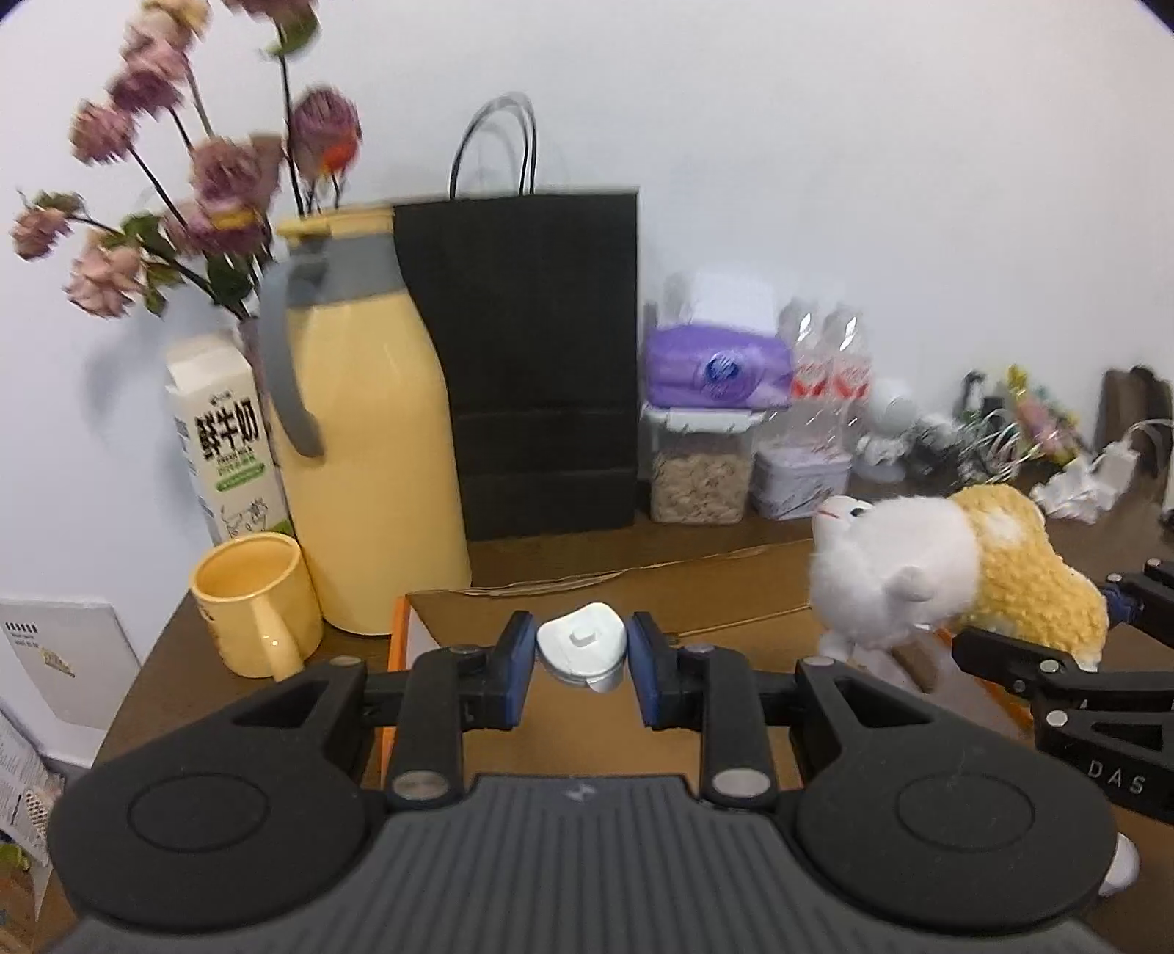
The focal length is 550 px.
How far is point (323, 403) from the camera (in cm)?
31.8
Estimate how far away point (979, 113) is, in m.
0.490
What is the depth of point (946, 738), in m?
0.059
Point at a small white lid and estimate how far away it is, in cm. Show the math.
Location: (674, 419)
Opposite edges: (643, 416), (760, 424)
Span in pixels = sqrt((760 - 643)**2 + (424 - 416)**2) = 117 px
Physical span ~ 11.0 cm
Distance from the camera = focal length * physical span / span in pixels = 550 * 11.0 / 117 = 51.7 cm
